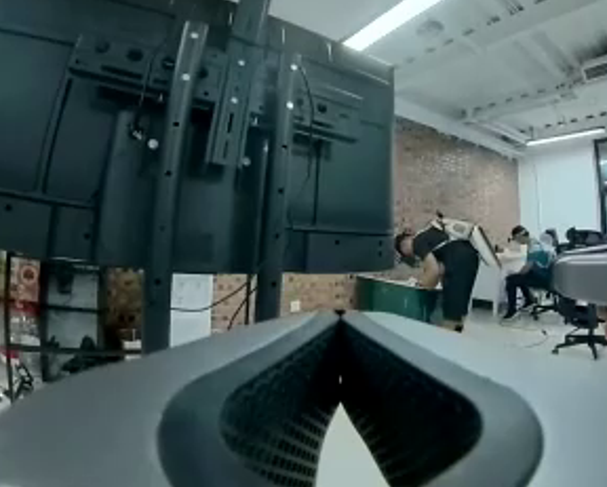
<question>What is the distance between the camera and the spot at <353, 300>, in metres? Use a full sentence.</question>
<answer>The spot at <353, 300> is at a depth of 3.175 m.</answer>
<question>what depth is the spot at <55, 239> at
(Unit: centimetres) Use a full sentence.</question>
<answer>In this image, the depth of the spot at <55, 239> is roughly 52.3 cm.</answer>
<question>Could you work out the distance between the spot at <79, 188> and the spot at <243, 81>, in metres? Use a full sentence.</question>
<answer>As the crow flies, the spot at <79, 188> to the spot at <243, 81> is 0.394 m.</answer>
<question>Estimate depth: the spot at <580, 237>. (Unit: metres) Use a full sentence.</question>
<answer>The spot at <580, 237> sits 2.054 m from the camera.</answer>
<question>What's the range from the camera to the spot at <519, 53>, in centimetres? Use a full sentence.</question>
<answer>In camera coordinates, the spot at <519, 53> has a depth of 224.2 cm.</answer>
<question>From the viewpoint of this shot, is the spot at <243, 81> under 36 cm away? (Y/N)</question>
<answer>N</answer>
